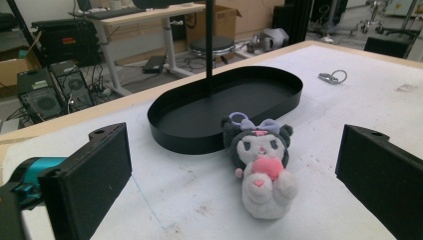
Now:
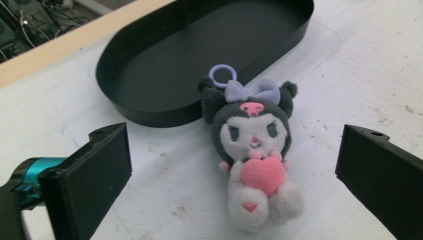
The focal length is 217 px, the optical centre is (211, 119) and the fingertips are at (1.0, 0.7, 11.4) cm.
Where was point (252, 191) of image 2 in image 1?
[259, 174]
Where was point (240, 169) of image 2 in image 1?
[251, 165]
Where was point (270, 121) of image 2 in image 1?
[272, 138]
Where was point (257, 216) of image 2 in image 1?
[264, 190]
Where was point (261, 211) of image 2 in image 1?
[267, 186]
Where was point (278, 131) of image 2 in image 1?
[278, 145]
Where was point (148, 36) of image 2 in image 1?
[183, 99]
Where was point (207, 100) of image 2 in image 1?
[227, 130]
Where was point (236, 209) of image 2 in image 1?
[249, 187]
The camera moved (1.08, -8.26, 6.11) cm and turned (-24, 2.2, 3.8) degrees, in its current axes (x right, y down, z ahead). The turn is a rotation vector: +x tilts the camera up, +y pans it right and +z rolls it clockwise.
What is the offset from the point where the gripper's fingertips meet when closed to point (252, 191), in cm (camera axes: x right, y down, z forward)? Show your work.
Same point in image 1: (259, 174)
Lens distortion: small
Corrected for the turn = (259, 174) rotated by (24, -2.2, -3.8) degrees = (250, 79)
Shift in y = 79 − 191 = -112 px
Pixels from centre = 79 − 119 = -40 px
Depth = (focal length × move down − pixels from centre × move ahead) / shift = (217 × (-8.26) − (-40) × 6.11) / (-112) = (-1792.42 − (-244.4)) / (-112) = -1548.02 / (-112) = 13.8 cm
Right of the camera = (x − centre x) × depth / focal length = (252 − 211) × 13.8 / 217 = 2.6 cm
Down from the camera = (y − centre y) × depth / focal length = (191 − 119) × 13.8 / 217 = 4.6 cm
From the fingertips = (right, down, depth) − fingertips = (2.6, 4.6, 13.8) − (1.0, 0.7, 11.4) = (1.6, 3.9, 2.4) cm
Would closing now pinch that exact spot? no
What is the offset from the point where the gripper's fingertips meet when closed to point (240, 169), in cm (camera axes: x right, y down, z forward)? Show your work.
Same point in image 1: (251, 165)
Lens distortion: small
Corrected for the turn = (251, 165) rotated by (24, -2.2, -3.8) degrees = (242, 70)
Shift in y = 70 − 169 = -99 px
Pixels from centre = 70 − 119 = -49 px
Depth = (focal length × move down − pixels from centre × move ahead) / shift = (217 × (-8.26) − (-49) × 6.11) / (-99) = (-1792.42 − (-299.39)) / (-99) = -1493.03 / (-99) = 15.1 cm
Right of the camera = (x − centre x) × depth / focal length = (240 − 211) × 15.1 / 217 = 2.0 cm
Down from the camera = (y − centre y) × depth / focal length = (169 − 119) × 15.1 / 217 = 3.5 cm
From the fingertips = (right, down, depth) − fingertips = (2.0, 3.5, 15.1) − (1.0, 0.7, 11.4) = (1.0, 2.8, 3.7) cm
Would closing now pinch that exact spot? no
